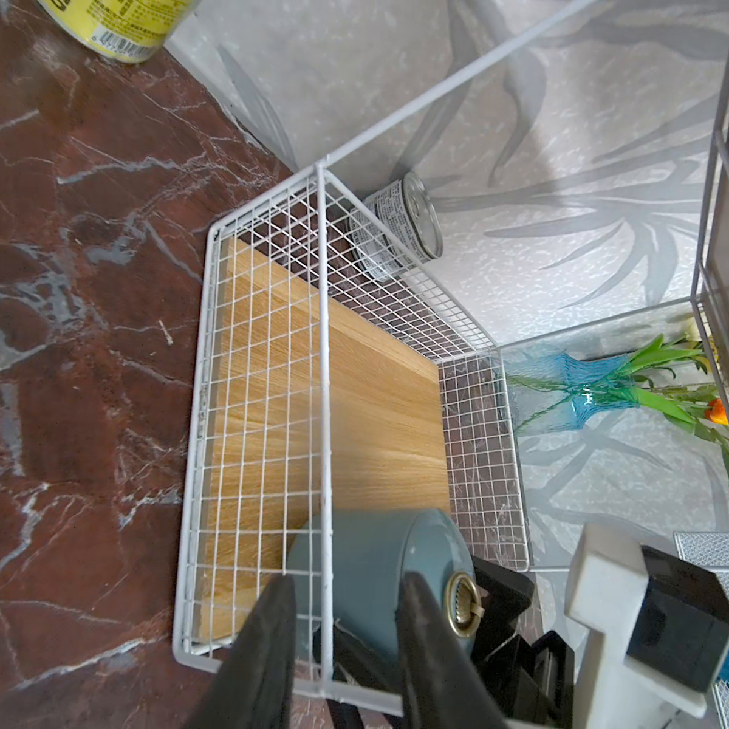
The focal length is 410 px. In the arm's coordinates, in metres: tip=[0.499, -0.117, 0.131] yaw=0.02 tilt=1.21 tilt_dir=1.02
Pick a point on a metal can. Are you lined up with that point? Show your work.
Metal can: pixel (124, 28)
Where the gripper would land if it went straight down: (98, 583)
Gap right in the image ≈ -0.057 m, ignoring height (the point only appears right of the landing spot because of the viewpoint)
Gap up in the image ≈ 0.216 m
Image right, in the arm's axes = (cos(yaw), sin(yaw)) = (cos(0.02), sin(0.02)) = (1.000, 0.020)
Image up, in the arm's axes = (-sin(yaw), cos(yaw)) = (-0.020, 1.000)
Move = gap right * image right + gap up * image up = -0.057 * (1.000, 0.020) + 0.216 * (-0.020, 1.000) = (-0.061, 0.215) m
New position = tip + move = (0.499, -0.117) + (-0.061, 0.215) = (0.438, 0.098) m
Distance to move = sqrt((-0.061)^2 + 0.215^2) = 0.223 m
Lined up (within 0.02 m)? 0.223 >= 0.02, so no
